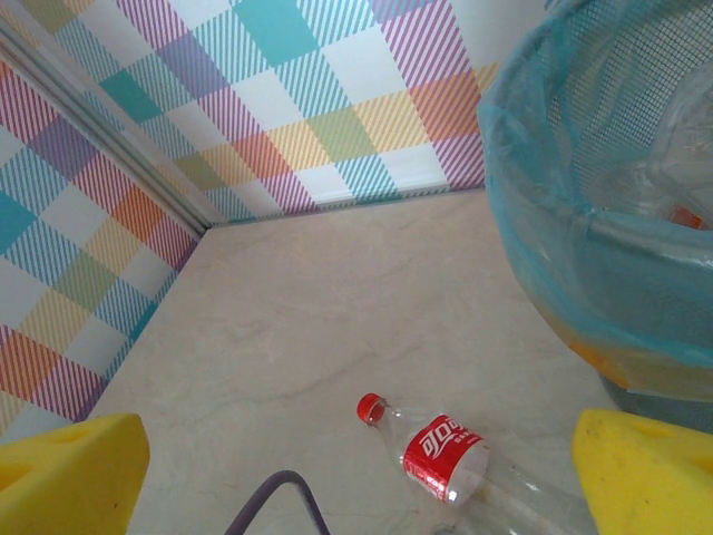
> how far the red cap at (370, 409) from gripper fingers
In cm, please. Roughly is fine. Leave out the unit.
37
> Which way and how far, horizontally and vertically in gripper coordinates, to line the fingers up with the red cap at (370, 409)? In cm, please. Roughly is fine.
2 right; 25 down
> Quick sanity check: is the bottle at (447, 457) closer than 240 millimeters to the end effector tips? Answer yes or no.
no
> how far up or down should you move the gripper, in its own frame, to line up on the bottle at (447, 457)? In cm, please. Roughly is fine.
23 down
